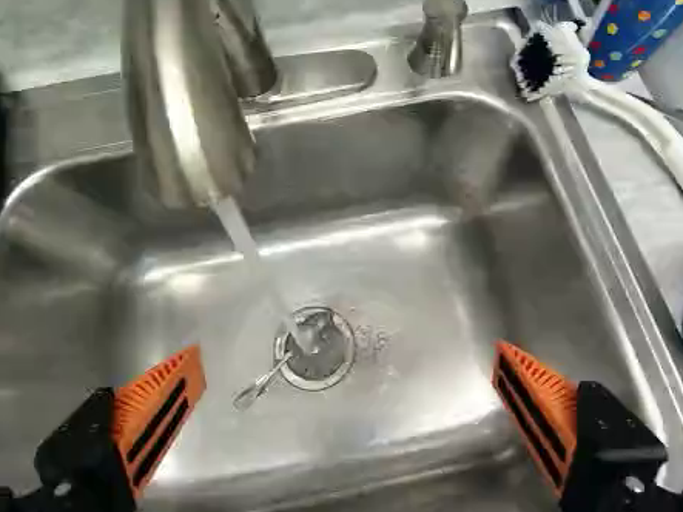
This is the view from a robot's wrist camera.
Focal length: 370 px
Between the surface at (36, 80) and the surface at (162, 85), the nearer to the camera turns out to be the surface at (162, 85).
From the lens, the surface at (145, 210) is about 18 inches away.
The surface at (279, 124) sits 15 inches from the camera.
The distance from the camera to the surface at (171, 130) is 6 inches.
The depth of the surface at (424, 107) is 16 inches.
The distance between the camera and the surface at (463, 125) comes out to 16 inches.
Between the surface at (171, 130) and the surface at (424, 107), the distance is 12 inches.
